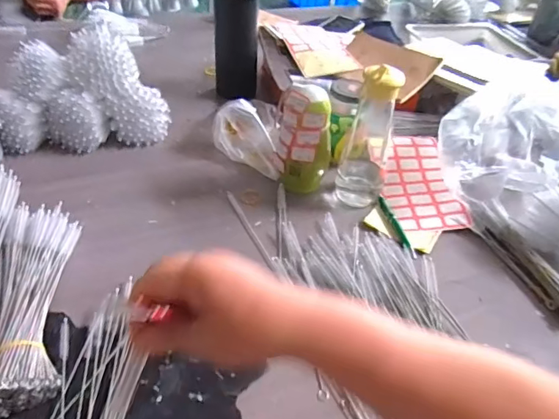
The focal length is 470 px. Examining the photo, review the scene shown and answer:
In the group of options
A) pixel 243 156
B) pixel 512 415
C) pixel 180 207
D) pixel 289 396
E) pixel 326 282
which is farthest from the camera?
pixel 243 156

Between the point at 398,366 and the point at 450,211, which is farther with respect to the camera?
the point at 450,211

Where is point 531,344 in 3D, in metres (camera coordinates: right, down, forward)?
(0.291, 0.157, 0.530)

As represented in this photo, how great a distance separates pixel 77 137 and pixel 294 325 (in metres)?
0.587

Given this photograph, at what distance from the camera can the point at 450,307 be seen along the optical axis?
565mm

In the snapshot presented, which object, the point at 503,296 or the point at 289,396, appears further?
the point at 503,296

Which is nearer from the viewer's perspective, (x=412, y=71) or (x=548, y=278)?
(x=548, y=278)

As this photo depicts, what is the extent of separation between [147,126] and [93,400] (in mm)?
448

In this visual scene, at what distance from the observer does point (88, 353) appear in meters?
0.475

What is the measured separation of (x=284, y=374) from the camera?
0.476 meters

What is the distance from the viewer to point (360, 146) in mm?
735

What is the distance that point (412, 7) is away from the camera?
4.795 feet

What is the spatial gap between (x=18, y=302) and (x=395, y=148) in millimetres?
569

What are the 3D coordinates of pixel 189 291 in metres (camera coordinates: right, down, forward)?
(-0.055, 0.051, 0.290)

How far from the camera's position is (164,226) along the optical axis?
637 mm

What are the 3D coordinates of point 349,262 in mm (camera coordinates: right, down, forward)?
(86, 66, 573)

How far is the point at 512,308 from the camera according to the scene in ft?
1.836

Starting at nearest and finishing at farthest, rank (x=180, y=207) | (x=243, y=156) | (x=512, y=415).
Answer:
(x=512, y=415), (x=180, y=207), (x=243, y=156)

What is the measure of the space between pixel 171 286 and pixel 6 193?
1.128 ft

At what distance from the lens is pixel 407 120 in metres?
0.836

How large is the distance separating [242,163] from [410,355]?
52.2cm

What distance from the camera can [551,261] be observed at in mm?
649

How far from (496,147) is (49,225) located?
66.3 centimetres
